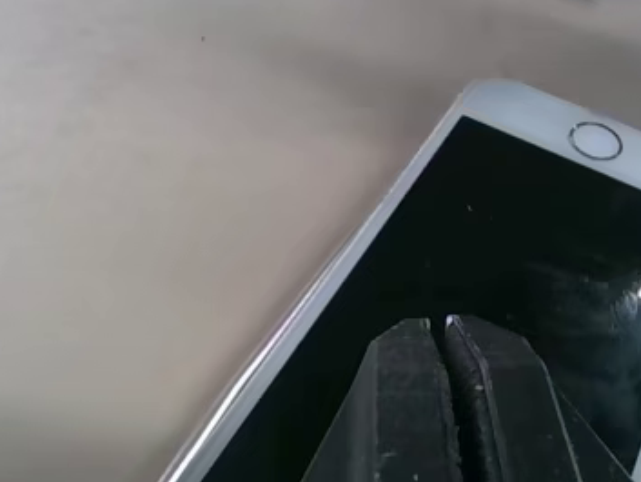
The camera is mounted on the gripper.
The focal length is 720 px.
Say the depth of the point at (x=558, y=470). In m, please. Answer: Close to 0.059m.
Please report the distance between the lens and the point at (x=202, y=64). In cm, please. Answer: Around 15.4cm.
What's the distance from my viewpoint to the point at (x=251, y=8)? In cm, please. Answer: Somewhere near 17.1cm.
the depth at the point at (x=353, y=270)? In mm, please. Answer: It's about 118mm away.
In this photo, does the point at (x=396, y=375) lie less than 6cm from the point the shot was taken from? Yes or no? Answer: no
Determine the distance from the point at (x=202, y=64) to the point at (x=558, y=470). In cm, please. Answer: It comes to 11.8cm.
